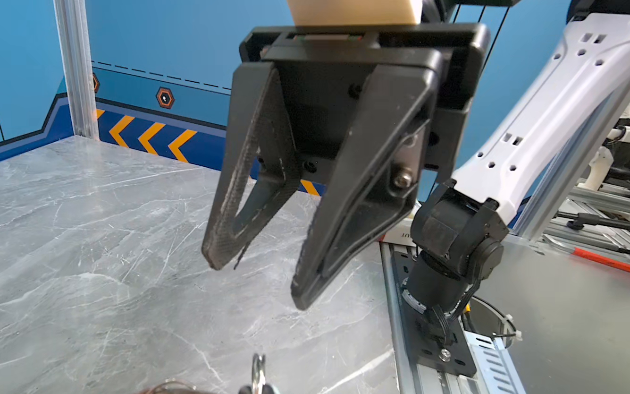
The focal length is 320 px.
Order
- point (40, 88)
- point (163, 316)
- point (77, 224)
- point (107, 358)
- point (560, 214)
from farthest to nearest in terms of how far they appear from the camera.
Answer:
1. point (560, 214)
2. point (40, 88)
3. point (77, 224)
4. point (163, 316)
5. point (107, 358)

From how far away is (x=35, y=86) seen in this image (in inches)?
23.25

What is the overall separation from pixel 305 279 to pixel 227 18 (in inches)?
25.98

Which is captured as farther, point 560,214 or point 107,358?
point 560,214

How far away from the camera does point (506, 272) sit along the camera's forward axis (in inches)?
23.05

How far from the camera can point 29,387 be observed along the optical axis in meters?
0.22

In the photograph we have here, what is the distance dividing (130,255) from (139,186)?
197 millimetres

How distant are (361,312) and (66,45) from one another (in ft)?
2.61

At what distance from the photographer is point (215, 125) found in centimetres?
71.2

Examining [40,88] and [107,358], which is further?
[40,88]

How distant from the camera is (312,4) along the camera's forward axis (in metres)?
0.13

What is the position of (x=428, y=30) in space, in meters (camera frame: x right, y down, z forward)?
(0.039, -0.055, 0.127)

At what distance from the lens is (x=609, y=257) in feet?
2.40

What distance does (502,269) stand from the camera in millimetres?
591

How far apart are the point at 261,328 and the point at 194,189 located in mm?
329

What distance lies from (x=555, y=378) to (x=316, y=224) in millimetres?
440

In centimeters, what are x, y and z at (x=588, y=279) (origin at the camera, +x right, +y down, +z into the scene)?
(46.0, 13.8, 63.1)

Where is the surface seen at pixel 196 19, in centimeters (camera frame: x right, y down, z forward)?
(-24.5, -33.6, 63.8)

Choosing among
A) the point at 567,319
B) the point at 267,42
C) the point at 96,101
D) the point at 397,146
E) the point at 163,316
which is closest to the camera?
the point at 397,146

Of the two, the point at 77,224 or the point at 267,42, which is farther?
the point at 77,224

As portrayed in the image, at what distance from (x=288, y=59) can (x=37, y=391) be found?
0.31 metres

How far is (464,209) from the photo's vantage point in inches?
14.74

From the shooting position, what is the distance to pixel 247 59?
0.15 m
